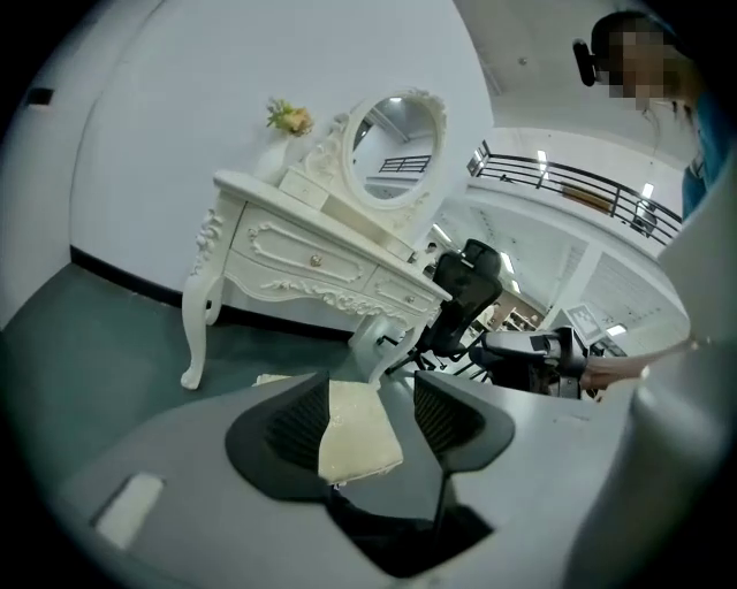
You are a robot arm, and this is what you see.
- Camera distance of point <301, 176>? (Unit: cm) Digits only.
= 51.0
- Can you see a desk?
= Yep.
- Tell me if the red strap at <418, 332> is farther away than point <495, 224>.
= No red strap in view.
